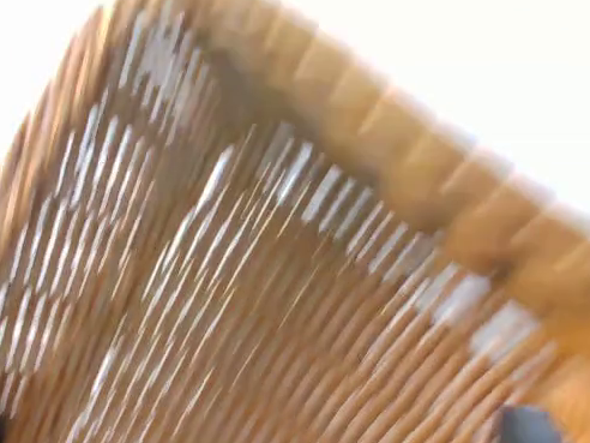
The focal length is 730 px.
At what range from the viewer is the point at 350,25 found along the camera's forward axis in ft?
1.126

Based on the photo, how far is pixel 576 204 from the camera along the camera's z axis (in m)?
0.302

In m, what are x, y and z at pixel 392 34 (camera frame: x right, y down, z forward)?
(0.044, -0.085, 0.337)

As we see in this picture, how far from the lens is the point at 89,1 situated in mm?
378

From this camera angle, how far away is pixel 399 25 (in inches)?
13.29

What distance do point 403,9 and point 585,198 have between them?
118 mm

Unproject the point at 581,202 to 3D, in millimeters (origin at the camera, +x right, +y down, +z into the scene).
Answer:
(117, -8, 302)

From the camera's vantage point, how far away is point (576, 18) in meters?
0.318

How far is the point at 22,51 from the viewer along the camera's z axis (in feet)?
1.263

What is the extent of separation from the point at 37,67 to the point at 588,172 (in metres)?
0.269

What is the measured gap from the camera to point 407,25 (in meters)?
0.337

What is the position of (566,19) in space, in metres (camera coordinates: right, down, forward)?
(0.116, -0.086, 0.320)

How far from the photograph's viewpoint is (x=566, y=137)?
30.9 centimetres

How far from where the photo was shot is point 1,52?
38.8cm
